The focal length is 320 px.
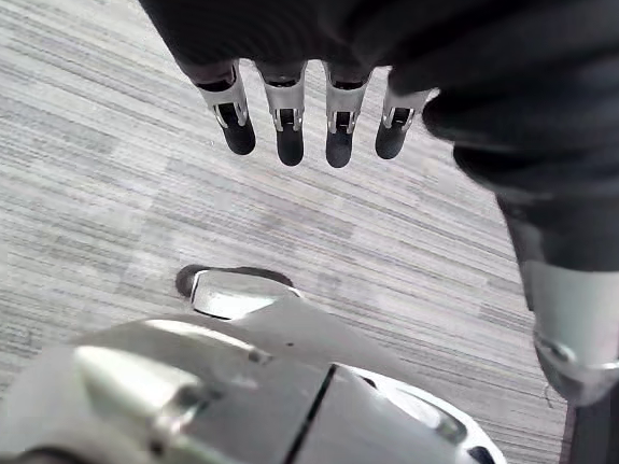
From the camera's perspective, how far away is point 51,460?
0.09 metres

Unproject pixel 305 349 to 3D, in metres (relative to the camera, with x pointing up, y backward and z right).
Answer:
(-0.084, -0.232, -0.003)

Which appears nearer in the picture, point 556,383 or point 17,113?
point 556,383

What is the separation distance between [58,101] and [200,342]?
0.59 meters

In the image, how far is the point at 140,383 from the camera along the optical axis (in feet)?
0.33

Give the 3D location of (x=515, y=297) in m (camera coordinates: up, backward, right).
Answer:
(-0.140, -0.670, 0.438)

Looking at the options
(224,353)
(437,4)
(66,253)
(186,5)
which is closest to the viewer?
(437,4)

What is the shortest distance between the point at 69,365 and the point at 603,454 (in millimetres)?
892

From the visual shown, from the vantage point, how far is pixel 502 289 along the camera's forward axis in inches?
26.23

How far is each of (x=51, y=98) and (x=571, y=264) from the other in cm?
69.2

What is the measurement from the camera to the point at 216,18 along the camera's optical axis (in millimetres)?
74

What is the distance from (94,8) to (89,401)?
27.10 inches

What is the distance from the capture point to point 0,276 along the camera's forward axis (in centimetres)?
49.6

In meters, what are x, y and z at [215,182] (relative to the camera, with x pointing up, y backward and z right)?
(0.085, -0.570, -0.160)

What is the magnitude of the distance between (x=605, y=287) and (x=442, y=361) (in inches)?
25.06

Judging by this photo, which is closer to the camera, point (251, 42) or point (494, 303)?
point (251, 42)

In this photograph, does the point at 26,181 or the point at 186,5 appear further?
the point at 26,181

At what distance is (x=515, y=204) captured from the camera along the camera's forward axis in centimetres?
6.5

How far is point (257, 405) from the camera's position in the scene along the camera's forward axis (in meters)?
0.10

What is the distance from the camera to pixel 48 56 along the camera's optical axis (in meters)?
0.54

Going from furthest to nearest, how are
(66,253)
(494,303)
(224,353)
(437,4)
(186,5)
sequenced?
(494,303) > (66,253) > (224,353) > (186,5) > (437,4)

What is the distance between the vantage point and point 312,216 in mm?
600

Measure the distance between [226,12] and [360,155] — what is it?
0.58 m
